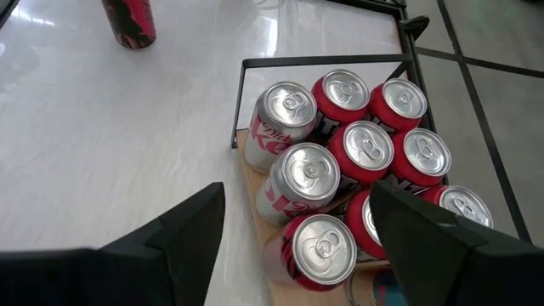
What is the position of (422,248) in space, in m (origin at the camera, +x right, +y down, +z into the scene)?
(0.043, 0.027, 0.078)

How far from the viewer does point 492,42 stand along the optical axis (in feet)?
7.14

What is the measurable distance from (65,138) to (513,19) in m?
3.34

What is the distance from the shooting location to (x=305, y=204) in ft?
0.81

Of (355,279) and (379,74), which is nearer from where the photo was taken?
(355,279)

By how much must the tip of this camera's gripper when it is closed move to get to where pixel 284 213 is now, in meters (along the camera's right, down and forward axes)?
(0.002, 0.041, 0.167)

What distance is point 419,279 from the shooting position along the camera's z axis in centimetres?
7.9

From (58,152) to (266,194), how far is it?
30.4 centimetres

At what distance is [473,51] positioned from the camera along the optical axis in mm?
2084

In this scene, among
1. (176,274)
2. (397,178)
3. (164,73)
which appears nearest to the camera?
(176,274)

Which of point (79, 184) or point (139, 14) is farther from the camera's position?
point (139, 14)

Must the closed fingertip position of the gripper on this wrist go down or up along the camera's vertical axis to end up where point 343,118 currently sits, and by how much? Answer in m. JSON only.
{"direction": "up", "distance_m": 0.056}

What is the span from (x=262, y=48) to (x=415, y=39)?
35.7 cm

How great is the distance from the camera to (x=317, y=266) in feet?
0.71

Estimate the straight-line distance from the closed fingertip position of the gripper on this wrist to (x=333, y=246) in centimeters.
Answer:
13.5

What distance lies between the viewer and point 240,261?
36.7 centimetres

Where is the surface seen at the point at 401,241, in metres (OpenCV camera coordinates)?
(0.041, 0.028, 0.088)

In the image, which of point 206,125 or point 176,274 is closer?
point 176,274

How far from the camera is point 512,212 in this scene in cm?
152.4

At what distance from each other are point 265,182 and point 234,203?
0.11 metres

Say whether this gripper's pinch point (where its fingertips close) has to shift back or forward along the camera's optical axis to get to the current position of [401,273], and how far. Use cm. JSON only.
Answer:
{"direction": "back", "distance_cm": 2.2}

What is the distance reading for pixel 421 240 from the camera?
0.256 ft

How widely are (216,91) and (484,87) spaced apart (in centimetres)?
219.8

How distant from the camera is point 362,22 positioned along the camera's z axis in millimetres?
633

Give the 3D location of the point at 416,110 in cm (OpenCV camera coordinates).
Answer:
(16.1, -4.9, 30.5)

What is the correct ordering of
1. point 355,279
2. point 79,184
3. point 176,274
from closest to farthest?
1. point 176,274
2. point 355,279
3. point 79,184

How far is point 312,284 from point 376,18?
645 mm
